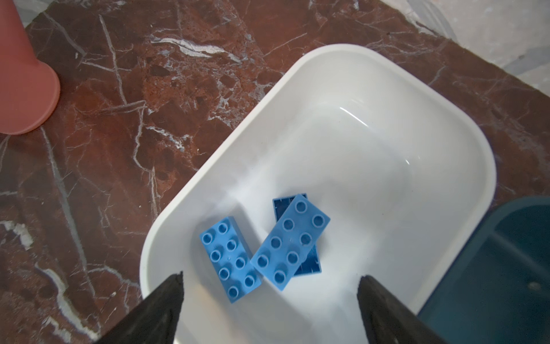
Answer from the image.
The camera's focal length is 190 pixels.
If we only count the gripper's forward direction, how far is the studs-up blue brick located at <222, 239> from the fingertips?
68 millimetres
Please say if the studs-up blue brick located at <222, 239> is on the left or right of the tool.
left
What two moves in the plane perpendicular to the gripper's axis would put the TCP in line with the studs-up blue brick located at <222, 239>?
43 millimetres to the left, 40 millimetres down
